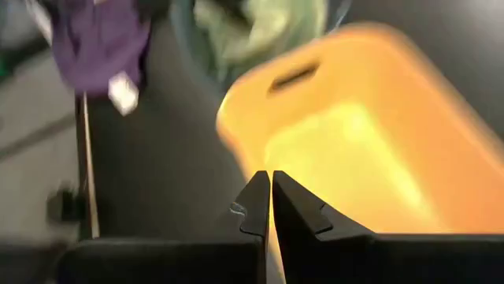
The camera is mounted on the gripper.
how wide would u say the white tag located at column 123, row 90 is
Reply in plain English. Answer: Around 2.0 inches, I'd say.
